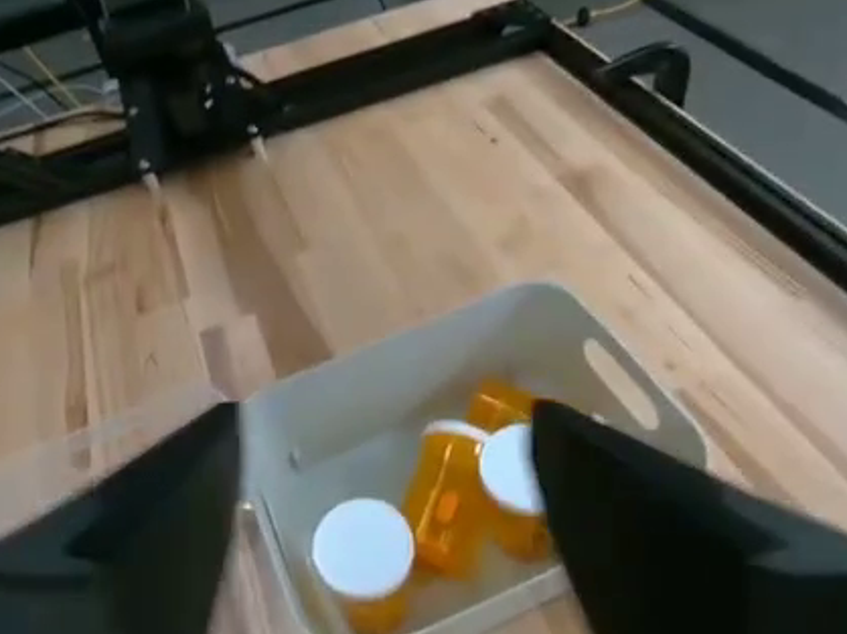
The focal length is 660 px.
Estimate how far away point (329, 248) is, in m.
0.528
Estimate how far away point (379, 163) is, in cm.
59.1
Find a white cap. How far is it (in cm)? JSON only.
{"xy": [363, 539], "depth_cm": 28.7}
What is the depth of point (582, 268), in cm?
47.0
